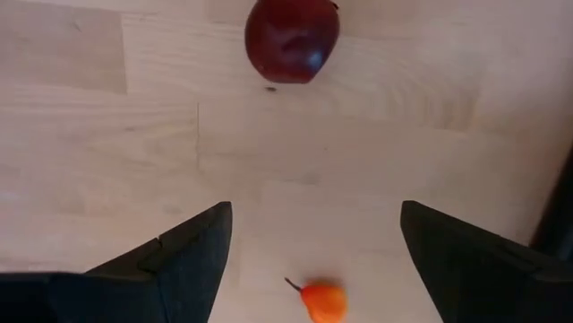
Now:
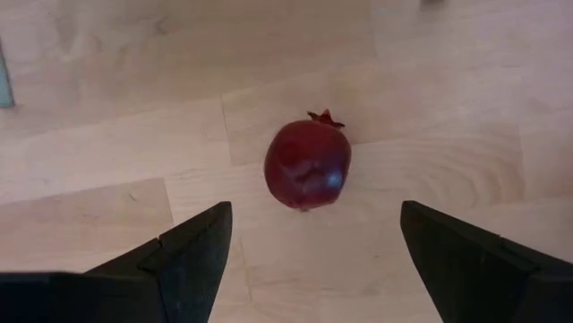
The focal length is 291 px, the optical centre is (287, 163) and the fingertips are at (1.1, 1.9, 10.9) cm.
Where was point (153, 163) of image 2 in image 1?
out of view
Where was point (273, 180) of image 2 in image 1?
[254, 41]
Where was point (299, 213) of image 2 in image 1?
[266, 90]
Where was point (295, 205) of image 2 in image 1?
[270, 75]
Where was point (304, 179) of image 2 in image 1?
[287, 48]
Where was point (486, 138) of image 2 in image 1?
[459, 67]
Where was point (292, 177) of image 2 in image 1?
[276, 40]
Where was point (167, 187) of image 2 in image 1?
[124, 27]
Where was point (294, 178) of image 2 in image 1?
[277, 43]
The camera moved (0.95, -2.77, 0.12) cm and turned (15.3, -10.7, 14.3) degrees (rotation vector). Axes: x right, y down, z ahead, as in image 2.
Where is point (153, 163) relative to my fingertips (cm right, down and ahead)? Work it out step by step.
In image 1: out of view, so can't triangulate
Depth by eye: about 20.9 cm
Right of the camera = (x - centre x) * depth / focal length = (153 - 287) * 20.9 / 291 = -9.6 cm
Down from the camera = (y - centre y) * depth / focal length = (163 - 163) * 20.9 / 291 = 0.0 cm
From the fingertips = (right, down, depth) - fingertips = (-9.6, 0.0, 20.9) - (1.1, 1.9, 10.9) = (-10.7, -1.9, 10.0) cm
Between the fingers? no
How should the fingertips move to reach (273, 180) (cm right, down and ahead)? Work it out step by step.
In image 1: (254, 41)
Lens distortion: small
Corrected for the turn = (254, 41) rotated by (-15.3, 10.7, -14.3) degrees = (291, 129)
Disparity in y = 129 - 180 = -51 px
Pixels from centre = 129 - 163 = -34 px
Depth = (focal length * move down - pixels from centre * move ahead) / disparity = (291 * (-2.77) - (-34) * 0.12) / (-51) = (-806.07 - (-4.08)) / (-51) = -801.99 / (-51) = 15.7 cm
Right of the camera = (x - centre x) * depth / focal length = (273 - 287) * 15.7 / 291 = -0.8 cm
Down from the camera = (y - centre y) * depth / focal length = (180 - 163) * 15.7 / 291 = 0.9 cm
From the fingertips = (right, down, depth) - fingertips = (-0.8, 0.9, 15.7) - (1.1, 1.9, 10.9) = (-1.9, -1.0, 4.8) cm
Between the fingers? no
